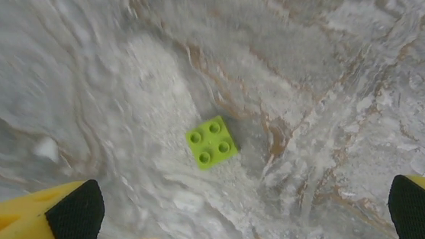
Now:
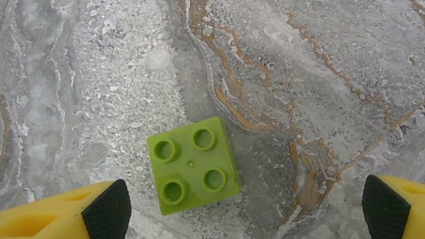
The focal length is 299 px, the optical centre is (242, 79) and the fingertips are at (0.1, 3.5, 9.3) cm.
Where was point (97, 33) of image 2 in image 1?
[138, 79]
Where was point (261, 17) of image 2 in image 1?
[233, 51]
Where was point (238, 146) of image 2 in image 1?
[234, 128]
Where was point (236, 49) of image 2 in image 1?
[223, 73]
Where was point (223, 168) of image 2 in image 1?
[227, 141]
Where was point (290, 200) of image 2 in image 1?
[267, 152]
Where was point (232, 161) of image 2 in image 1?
[231, 137]
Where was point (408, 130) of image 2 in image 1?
[326, 102]
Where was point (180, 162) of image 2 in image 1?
[204, 142]
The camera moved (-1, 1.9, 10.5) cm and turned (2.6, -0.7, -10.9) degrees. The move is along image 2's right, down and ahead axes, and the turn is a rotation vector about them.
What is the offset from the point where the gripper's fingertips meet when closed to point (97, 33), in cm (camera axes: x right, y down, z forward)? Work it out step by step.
Match in image 1: (138, 79)
Lens distortion: small
Without the rotation = (138, 79) rotated by (-2.6, 0.7, 10.9) degrees = (143, 73)
Disparity in x = 143 − 97 = 46 px
Pixels from centre = 143 − 242 = -99 px
Depth = (focal length × move right − pixels from centre × move ahead) ÷ disparity = (299 × (-1) − (-99) × 10.5) ÷ 46 = (-299 − (-1039.5)) ÷ 46 = 740.5 ÷ 46 = 16.1 cm
Right of the camera = (x − centre x) × depth ÷ focal length = (97 − 242) × 16.1 ÷ 299 = -7.8 cm
Down from the camera = (y − centre y) × depth ÷ focal length = (33 − 79) × 16.1 ÷ 299 = -2.5 cm
From the fingertips = (right, down, depth) − fingertips = (-7.8, -2.5, 16.1) − (0.1, 3.5, 9.3) = (-7.9, -6.0, 6.8) cm
Between the fingers? no
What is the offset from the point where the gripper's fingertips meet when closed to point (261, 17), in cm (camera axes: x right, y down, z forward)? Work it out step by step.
Match in image 1: (233, 51)
Lens distortion: small
Without the rotation = (233, 51) rotated by (-2.6, 0.7, 10.9) degrees = (241, 64)
Disparity in y = 64 − 17 = 47 px
Pixels from centre = 64 − 79 = -15 px
Depth = (focal length × move down − pixels from centre × move ahead) ÷ disparity = (299 × 1.9 − (-15) × 10.5) ÷ 47 = (568.1 − (-157.5)) ÷ 47 = 725.6 ÷ 47 = 15.4 cm
Right of the camera = (x − centre x) × depth ÷ focal length = (261 − 242) × 15.4 ÷ 299 = 1.0 cm
Down from the camera = (y − centre y) × depth ÷ focal length = (17 − 79) × 15.4 ÷ 299 = -3.2 cm
From the fingertips = (right, down, depth) − fingertips = (1.0, -3.2, 15.4) − (0.1, 3.5, 9.3) = (0.9, -6.7, 6.1) cm
Between the fingers? no
